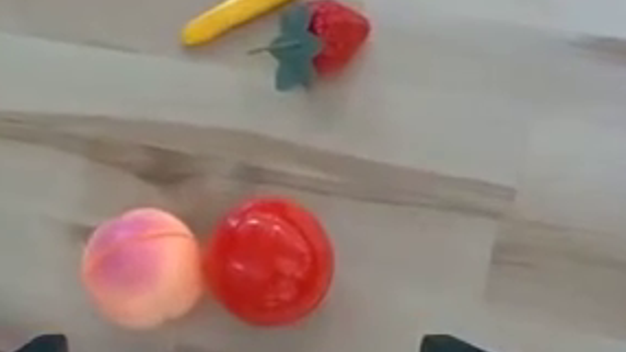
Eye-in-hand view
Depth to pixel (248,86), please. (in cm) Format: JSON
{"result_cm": 34.8}
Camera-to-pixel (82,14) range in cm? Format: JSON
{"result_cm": 35.8}
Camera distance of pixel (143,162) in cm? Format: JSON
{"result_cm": 34.1}
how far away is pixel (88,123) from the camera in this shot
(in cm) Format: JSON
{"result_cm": 34.6}
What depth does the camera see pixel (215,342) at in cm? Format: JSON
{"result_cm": 32.2}
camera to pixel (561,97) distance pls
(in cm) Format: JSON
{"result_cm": 34.4}
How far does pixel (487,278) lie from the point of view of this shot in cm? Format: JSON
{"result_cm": 32.7}
